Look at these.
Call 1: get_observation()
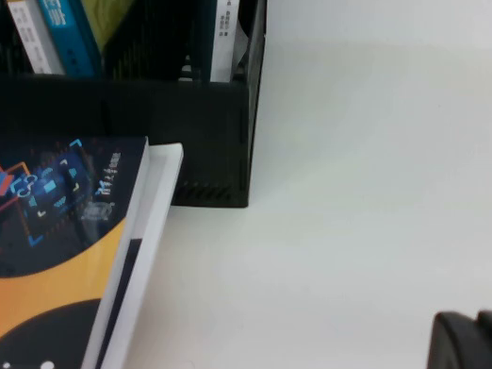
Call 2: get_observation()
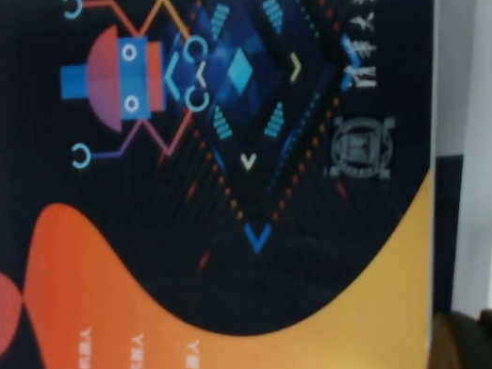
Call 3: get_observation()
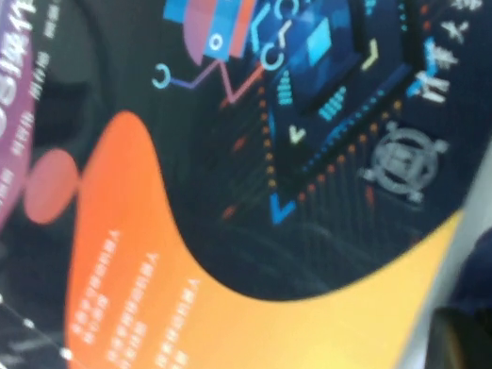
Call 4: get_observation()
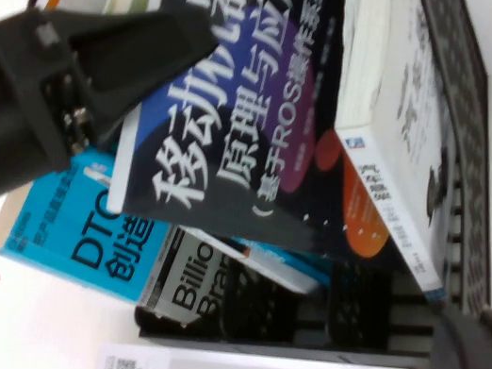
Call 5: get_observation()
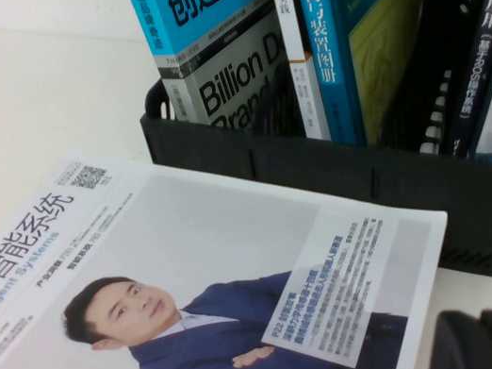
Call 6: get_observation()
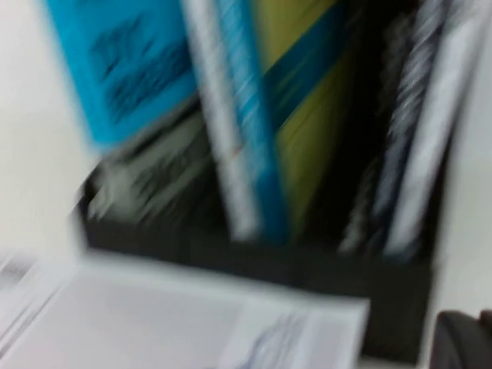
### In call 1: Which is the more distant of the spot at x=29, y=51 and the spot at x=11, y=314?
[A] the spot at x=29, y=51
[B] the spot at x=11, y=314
[A]

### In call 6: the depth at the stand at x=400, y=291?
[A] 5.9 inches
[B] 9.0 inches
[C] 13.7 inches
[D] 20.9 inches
[C]

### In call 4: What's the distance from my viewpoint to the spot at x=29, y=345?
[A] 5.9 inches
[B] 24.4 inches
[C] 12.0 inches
[B]

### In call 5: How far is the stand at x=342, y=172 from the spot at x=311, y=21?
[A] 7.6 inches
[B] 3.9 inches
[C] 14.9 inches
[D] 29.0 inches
[B]

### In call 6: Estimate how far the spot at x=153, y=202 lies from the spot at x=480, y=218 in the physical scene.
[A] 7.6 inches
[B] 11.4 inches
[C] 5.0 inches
[B]

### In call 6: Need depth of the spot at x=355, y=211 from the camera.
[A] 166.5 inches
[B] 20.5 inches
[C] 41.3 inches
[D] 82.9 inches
[B]

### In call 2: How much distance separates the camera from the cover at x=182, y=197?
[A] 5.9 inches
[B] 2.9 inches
[A]

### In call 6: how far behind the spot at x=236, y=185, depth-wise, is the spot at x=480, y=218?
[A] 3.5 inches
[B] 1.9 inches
[A]

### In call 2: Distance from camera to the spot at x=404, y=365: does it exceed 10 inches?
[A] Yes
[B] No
[B]

